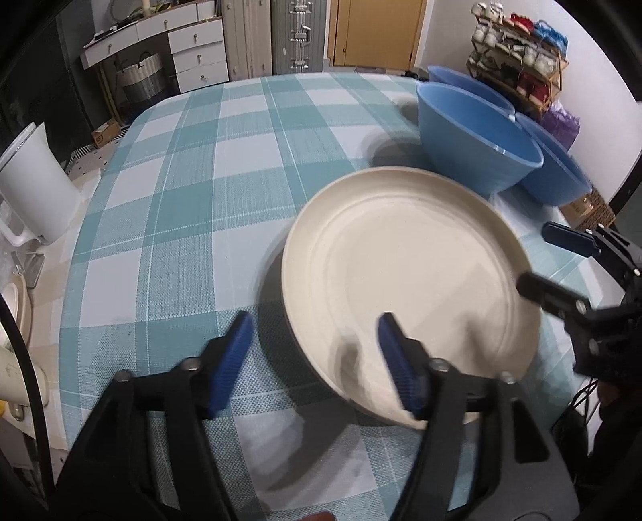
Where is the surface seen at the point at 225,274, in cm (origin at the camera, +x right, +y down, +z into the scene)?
(-7.7, 2.1, 20.6)

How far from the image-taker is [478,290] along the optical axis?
19.0 cm

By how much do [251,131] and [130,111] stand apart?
2.045m

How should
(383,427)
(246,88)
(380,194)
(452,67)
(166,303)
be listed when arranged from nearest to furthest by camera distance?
1. (383,427)
2. (166,303)
3. (380,194)
4. (246,88)
5. (452,67)

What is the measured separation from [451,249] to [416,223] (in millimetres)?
44

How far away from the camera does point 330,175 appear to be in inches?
11.01

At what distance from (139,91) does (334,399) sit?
7.102 feet

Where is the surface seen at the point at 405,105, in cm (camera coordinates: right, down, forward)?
(19.2, -30.5, 42.4)

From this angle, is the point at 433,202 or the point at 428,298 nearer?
the point at 428,298

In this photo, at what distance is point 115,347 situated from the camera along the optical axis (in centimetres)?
15.8

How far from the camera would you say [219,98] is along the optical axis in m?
0.412

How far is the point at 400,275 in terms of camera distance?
20.2cm

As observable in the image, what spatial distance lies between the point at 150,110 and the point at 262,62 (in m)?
1.454

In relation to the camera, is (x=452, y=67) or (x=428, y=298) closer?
(x=428, y=298)

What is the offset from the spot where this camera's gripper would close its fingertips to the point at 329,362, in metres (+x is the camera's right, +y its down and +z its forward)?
(0.011, 0.039, 0.020)

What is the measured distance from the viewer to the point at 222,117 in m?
0.362

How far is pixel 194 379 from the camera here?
2.59 inches

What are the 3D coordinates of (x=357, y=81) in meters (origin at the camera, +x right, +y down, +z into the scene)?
(0.107, -0.408, 0.485)

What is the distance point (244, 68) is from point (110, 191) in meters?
1.709

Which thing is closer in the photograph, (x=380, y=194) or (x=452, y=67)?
(x=380, y=194)

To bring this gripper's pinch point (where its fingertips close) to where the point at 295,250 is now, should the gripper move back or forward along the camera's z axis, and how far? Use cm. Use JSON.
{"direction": "forward", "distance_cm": 5.2}

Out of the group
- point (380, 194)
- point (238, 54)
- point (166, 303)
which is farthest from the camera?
point (238, 54)

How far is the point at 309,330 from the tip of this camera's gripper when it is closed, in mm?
34

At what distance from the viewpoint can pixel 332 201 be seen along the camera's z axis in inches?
8.43

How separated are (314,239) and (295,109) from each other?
29.5 cm

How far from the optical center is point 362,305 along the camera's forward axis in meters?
0.188

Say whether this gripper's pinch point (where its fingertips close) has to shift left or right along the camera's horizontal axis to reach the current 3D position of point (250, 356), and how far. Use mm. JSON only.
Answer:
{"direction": "left", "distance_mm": 47}
